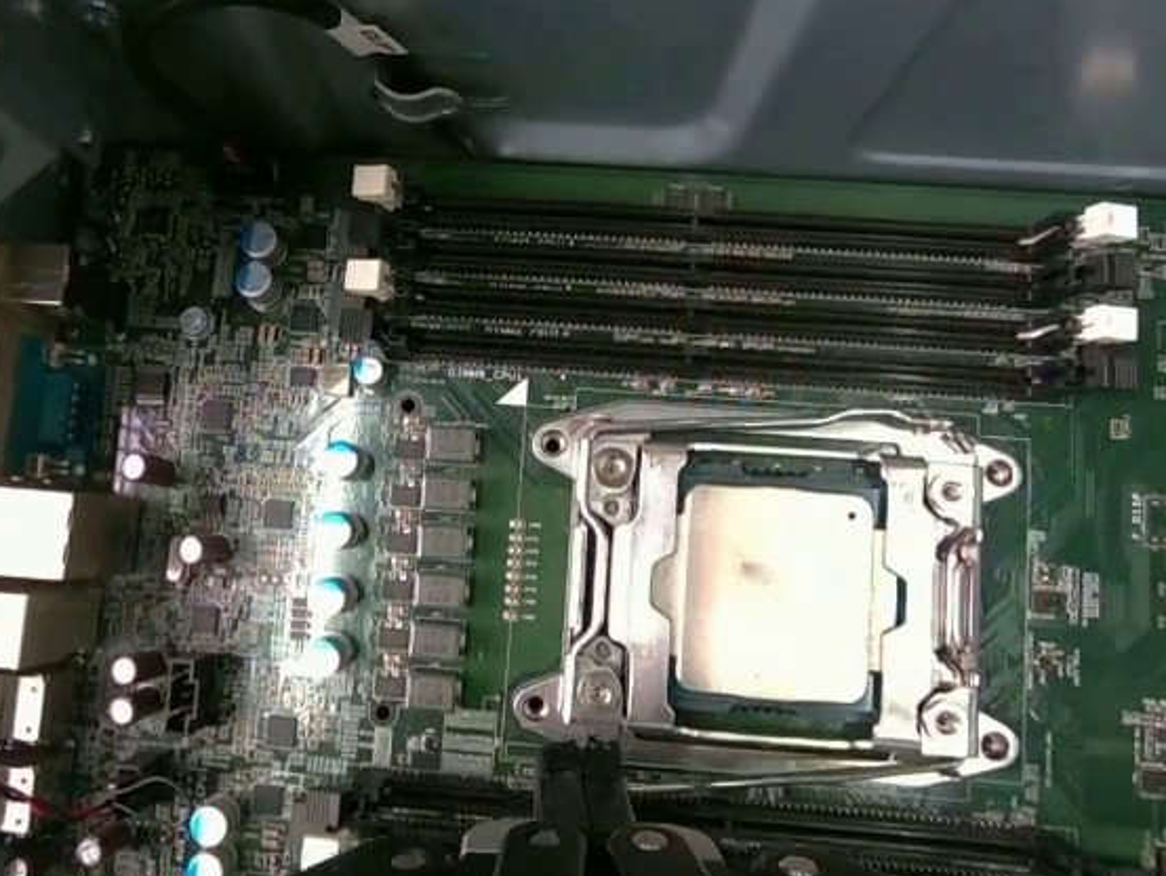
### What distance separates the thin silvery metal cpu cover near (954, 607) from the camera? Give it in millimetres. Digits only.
167

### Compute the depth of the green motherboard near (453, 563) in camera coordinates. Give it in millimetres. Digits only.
178

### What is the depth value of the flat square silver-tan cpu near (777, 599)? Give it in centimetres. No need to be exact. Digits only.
17

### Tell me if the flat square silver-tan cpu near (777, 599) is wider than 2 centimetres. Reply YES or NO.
YES

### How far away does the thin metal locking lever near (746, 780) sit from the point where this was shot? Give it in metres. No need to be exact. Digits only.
0.17

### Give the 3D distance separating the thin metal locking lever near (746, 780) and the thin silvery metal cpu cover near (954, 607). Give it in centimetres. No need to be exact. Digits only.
5

